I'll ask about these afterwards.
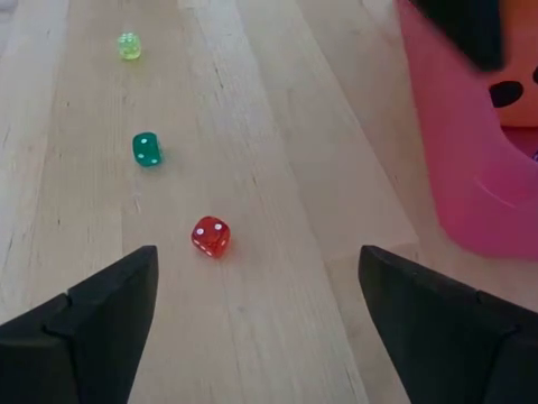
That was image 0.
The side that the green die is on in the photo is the left.
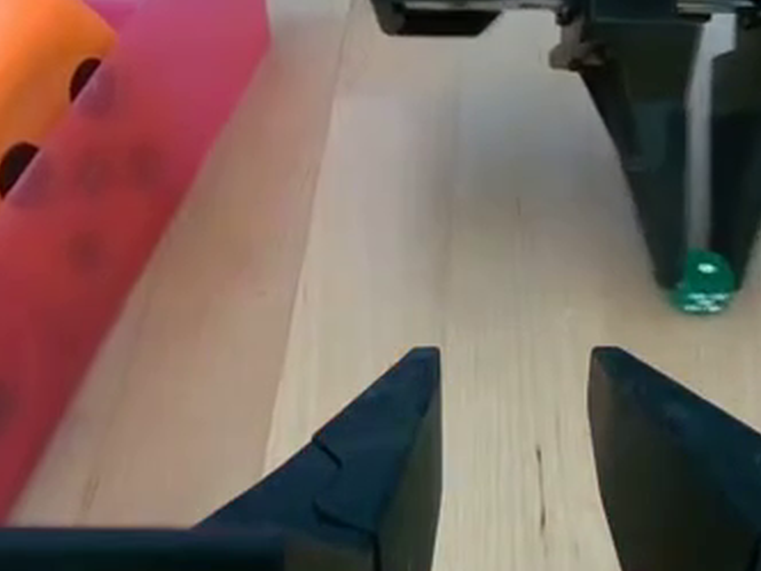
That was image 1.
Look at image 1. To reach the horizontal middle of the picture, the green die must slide left.
